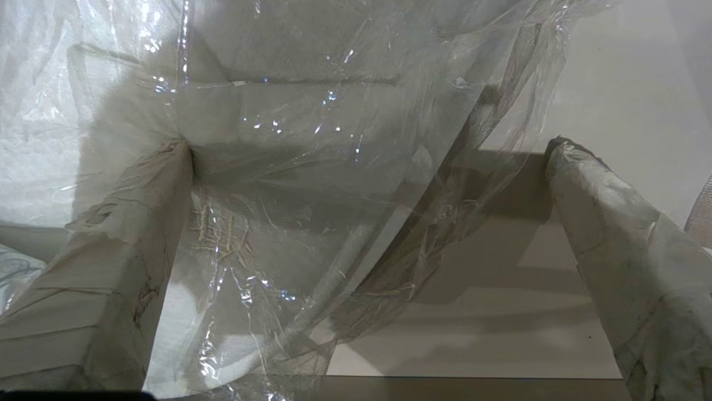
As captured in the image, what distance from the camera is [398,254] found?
13.6cm

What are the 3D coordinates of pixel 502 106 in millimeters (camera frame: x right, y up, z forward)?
(36, 23, 117)

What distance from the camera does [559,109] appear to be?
0.398 ft

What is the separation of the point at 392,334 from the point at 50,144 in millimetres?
117

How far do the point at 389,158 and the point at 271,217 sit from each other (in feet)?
0.119

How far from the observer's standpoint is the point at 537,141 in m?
0.123

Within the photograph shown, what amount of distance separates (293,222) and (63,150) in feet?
0.224

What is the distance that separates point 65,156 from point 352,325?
0.098 meters

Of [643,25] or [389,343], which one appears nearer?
[643,25]

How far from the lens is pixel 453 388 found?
6.45 inches

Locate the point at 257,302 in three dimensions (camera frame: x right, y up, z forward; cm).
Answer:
(-3.0, -3.0, 14.1)

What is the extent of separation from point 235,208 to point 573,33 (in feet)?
0.316

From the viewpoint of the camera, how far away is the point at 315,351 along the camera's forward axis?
15.4 cm

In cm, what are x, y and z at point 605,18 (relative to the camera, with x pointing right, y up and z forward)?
(6.0, 4.4, 11.5)

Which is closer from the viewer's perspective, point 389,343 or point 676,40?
point 676,40

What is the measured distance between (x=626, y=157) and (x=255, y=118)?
10.0 centimetres

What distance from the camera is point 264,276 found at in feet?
0.452

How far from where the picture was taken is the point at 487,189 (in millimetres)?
129

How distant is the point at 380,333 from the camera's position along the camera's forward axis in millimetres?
154

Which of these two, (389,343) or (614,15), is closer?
(614,15)

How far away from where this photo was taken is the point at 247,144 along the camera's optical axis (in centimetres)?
11.8
